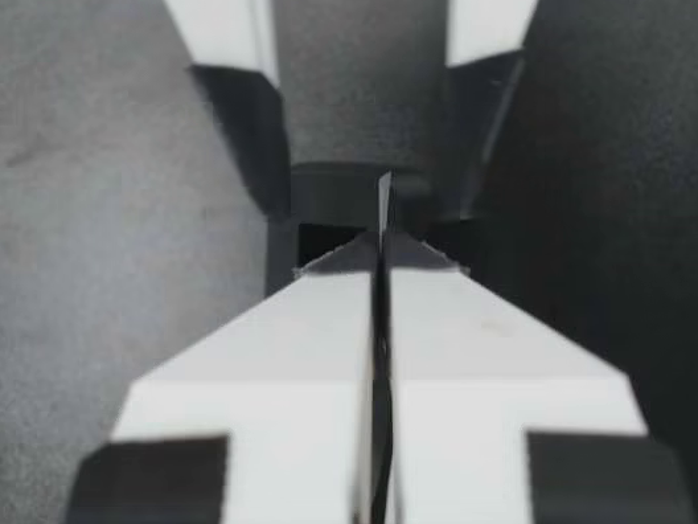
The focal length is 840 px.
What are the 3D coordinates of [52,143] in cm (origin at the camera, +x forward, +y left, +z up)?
(41.0, 14.3, 5.7)

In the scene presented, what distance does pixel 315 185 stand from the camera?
0.32 meters

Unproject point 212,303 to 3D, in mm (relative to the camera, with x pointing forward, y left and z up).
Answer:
(381, 62, -19)

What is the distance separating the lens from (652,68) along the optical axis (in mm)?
363

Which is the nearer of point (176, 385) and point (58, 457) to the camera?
point (176, 385)

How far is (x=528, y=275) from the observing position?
35.6cm

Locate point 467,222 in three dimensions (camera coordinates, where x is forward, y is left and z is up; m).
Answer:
(0.365, -0.051, 0.017)

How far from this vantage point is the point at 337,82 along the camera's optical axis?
38.9 centimetres

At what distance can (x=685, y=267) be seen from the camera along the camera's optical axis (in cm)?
34.5

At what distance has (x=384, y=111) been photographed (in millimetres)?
382

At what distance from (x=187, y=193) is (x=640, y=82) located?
209 millimetres

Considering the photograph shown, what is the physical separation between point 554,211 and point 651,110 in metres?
0.06

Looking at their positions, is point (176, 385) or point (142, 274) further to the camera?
point (142, 274)

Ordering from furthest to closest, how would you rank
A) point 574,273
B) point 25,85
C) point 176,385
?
point 25,85
point 574,273
point 176,385

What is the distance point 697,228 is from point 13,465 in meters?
0.32

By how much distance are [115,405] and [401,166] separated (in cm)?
16.7

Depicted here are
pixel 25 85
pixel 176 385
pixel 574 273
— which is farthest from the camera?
pixel 25 85

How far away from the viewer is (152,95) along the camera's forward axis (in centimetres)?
40.5

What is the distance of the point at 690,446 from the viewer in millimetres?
332

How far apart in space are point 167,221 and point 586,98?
19.7 cm

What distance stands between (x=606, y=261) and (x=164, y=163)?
20.5 centimetres

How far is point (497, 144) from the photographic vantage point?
1.211ft

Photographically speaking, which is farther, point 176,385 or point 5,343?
point 5,343
